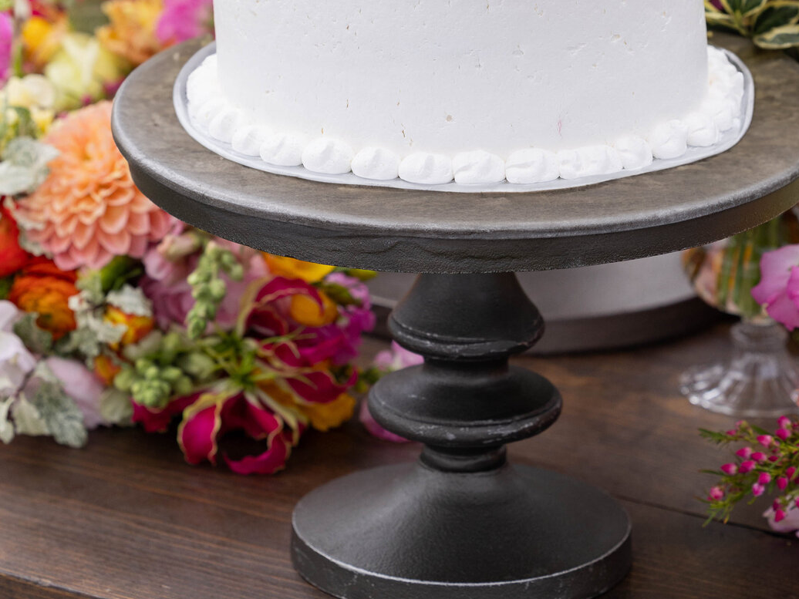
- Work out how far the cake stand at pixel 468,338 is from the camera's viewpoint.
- 41.7in.
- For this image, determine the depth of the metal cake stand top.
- 37.6in.
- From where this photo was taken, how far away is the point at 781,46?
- 45.5in.
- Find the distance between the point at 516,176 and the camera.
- 38.7in.
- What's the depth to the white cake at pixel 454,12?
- 38.4in.
